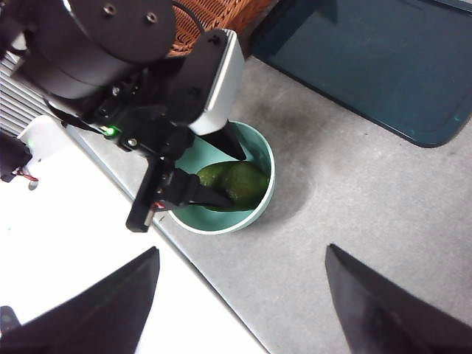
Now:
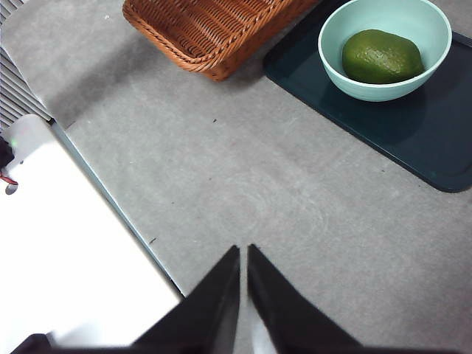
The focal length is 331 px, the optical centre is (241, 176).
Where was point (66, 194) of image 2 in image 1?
[81, 185]
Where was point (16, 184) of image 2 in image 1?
[37, 180]
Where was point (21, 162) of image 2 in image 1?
[39, 160]
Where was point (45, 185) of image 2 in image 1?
[62, 178]
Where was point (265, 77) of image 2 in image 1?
[252, 56]
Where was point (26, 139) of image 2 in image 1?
[41, 139]
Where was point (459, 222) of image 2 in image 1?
[439, 174]
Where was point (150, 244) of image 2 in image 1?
[160, 222]
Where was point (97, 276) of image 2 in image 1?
[116, 254]
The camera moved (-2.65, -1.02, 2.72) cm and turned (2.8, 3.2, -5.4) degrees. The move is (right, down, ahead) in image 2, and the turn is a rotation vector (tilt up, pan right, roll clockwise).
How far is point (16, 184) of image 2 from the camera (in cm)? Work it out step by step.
Same point in image 1: (37, 180)
Lens distortion: small
With the camera's turn undone = (37, 180) rotated by (-2.8, -3.2, 5.4) degrees = (10, 176)
Disparity in y = 176 - 184 = -8 px, too small to triangulate
Depth by eye ≈ 44.2 cm
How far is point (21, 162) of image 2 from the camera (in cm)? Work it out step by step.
Same point in image 1: (39, 160)
Lens distortion: small
With the camera's turn undone = (39, 160) rotated by (-2.8, -3.2, 5.4) degrees = (15, 155)
Disparity in y = 155 - 162 = -7 px, too small to triangulate
Depth by eye ≈ 45.7 cm
